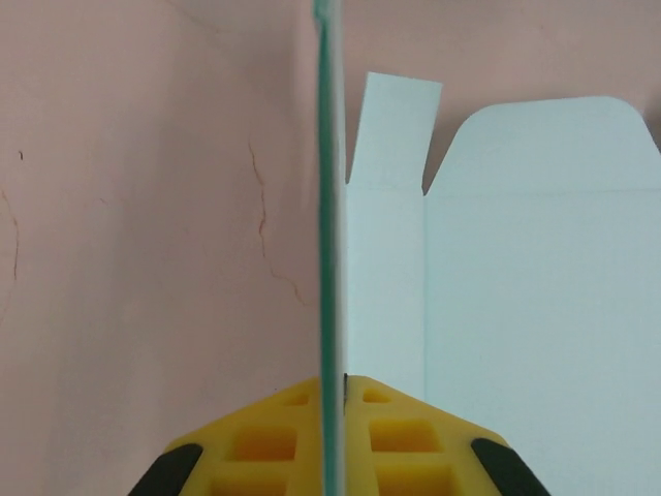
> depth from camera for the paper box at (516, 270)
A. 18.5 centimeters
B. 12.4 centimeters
A
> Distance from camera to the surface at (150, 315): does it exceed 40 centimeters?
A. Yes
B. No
B
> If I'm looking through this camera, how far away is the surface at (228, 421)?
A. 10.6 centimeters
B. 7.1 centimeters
B
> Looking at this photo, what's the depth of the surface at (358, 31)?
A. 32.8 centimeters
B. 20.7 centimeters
B
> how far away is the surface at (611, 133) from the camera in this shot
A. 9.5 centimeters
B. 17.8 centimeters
B
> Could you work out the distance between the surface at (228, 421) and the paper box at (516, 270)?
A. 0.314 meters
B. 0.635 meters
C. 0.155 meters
C
